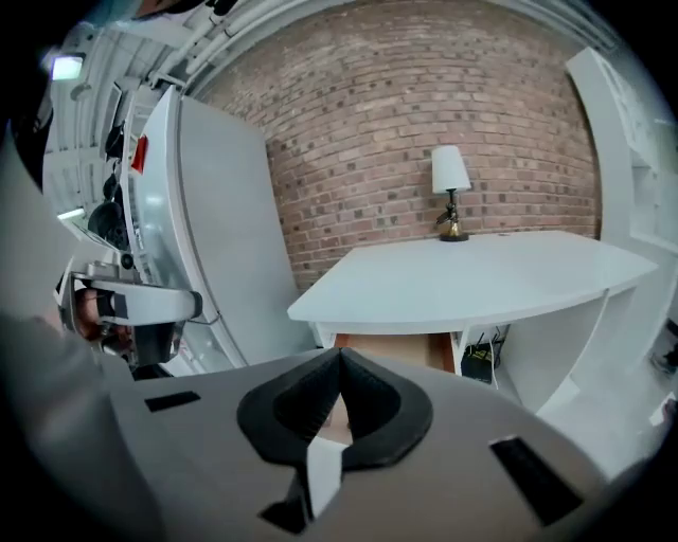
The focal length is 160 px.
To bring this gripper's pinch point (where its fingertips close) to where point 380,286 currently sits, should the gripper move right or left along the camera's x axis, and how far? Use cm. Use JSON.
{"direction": "right", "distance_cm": 10.2}

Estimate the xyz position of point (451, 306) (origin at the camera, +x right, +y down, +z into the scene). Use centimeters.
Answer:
(19.3, 6.4, 24.3)

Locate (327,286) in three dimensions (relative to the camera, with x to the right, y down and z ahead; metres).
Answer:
(-0.036, 0.046, 0.430)

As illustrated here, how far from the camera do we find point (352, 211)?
80.3 centimetres

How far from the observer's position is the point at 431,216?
0.703m

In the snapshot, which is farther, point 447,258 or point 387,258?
point 387,258

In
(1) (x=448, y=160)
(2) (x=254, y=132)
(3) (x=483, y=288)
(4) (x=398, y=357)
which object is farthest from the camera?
(2) (x=254, y=132)

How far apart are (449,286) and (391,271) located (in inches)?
6.80

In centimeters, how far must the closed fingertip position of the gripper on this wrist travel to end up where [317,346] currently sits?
118.1

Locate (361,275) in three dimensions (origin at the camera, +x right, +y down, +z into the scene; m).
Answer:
(0.059, 0.018, 0.458)

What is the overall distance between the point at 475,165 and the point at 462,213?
9.91 inches

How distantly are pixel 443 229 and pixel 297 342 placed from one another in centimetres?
103.5

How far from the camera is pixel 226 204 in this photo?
0.522 metres

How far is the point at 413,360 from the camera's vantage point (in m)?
0.390

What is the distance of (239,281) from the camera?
57.7 cm

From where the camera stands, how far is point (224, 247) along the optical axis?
515 mm

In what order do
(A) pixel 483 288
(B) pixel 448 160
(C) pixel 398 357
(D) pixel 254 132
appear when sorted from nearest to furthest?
1. (A) pixel 483 288
2. (C) pixel 398 357
3. (B) pixel 448 160
4. (D) pixel 254 132

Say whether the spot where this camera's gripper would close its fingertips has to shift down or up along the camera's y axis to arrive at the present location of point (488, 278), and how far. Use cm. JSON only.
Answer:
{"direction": "up", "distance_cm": 3.2}

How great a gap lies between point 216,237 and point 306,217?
50.3 centimetres

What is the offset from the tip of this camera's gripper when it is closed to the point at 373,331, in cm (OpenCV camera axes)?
(7.1, 7.1, 19.6)

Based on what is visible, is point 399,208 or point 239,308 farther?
point 399,208

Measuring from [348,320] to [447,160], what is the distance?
701 mm

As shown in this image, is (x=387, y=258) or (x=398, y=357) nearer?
(x=398, y=357)

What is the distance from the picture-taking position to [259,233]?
0.701 m

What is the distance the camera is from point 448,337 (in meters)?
0.328

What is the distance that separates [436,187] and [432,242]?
24.1 cm

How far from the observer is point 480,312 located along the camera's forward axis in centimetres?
20.6
